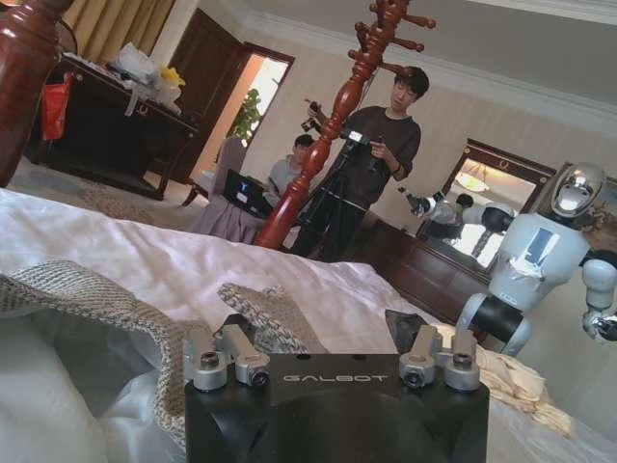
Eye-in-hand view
Question: What's the camera-distance offset of the surface at (88,84) beyond the surface at (549,254)? Report lengths in centimeters. A rough figure will do.
Answer: approximately 132 cm

Question: Looking at this photo, what's the depth of the surface at (130,189)? Report lengths in centimeters. A rough figure will do.
Answer: approximately 341 cm

Question: Measure how far the surface at (130,189) and the surface at (88,84) are from each other. Report lengths in centimeters. A rough figure will do.
Answer: approximately 96 cm

Question: please estimate depth for the surface at (395,134)
Report lengths in centimeters. A rough figure will do.
Answer: approximately 225 cm

Question: quick q: the surface at (189,33) under 200 cm from the cam? True or false?
Answer: false

Question: What depth would a depth sensor at the camera report for the surface at (302,58)? Report lengths in centimeters. A rough figure will do.
Answer: approximately 452 cm

